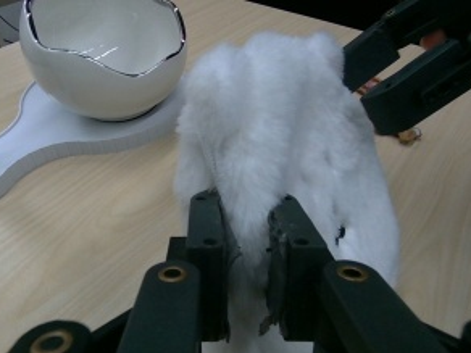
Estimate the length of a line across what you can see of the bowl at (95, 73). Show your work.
Physical size ≈ 12.1 cm
Edge pixels: (26, 60), (184, 60)
Size in the image = 184 - 26 = 158 px
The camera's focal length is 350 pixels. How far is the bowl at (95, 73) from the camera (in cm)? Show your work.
Depth = focal length × physical size / size in the image = 350 × 12.1 / 158 = 26.8 cm
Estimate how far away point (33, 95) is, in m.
0.346
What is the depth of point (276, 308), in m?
0.087
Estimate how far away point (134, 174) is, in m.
0.289
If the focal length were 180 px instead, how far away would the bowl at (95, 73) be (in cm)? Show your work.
Depth = focal length × physical size / size in the image = 180 × 12.1 / 158 = 13.8 cm
